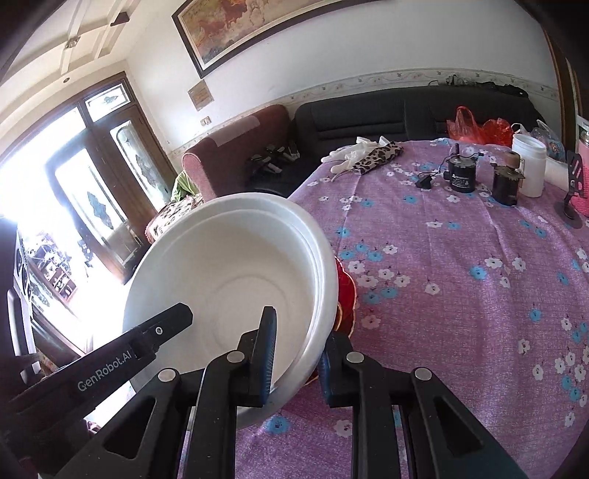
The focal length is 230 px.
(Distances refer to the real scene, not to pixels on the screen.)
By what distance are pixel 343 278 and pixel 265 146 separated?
4.918 feet

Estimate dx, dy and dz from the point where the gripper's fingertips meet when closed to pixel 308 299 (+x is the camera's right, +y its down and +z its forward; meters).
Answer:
(0.010, -0.008, 0.011)

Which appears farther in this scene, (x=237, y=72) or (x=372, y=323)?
(x=237, y=72)

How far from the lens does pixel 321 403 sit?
0.186m

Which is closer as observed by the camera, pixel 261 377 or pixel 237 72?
pixel 261 377

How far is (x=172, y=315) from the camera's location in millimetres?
140

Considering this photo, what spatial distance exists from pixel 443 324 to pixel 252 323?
0.644ft

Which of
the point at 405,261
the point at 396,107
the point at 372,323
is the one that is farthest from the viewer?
the point at 396,107

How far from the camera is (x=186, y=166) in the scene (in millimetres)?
1219

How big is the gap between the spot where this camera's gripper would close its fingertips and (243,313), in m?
0.052

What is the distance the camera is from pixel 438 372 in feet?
0.527

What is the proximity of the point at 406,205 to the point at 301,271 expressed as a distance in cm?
30.8

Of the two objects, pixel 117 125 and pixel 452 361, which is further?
pixel 117 125

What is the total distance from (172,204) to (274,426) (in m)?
2.801

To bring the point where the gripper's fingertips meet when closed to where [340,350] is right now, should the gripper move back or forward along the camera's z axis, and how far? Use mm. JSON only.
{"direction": "back", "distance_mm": 46}

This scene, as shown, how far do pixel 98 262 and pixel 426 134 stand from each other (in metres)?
3.628

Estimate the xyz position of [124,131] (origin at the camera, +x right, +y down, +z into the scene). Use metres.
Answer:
(-2.293, -1.697, 2.142)

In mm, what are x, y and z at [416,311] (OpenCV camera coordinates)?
(140, 65, 220)

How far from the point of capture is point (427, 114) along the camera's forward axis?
98.7 centimetres

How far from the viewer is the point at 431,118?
97.9cm

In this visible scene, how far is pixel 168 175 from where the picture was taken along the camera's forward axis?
2.869 meters

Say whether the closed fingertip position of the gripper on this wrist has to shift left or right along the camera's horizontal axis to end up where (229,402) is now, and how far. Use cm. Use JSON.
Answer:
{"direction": "left", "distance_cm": 2.0}

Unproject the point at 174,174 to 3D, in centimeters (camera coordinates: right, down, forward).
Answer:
(-176.9, -120.4, 295.2)

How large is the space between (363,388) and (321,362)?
25 millimetres

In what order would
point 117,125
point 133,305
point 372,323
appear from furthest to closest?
point 117,125 → point 372,323 → point 133,305

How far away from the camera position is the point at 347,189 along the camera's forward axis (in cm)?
46.6

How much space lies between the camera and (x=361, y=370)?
6.9 centimetres
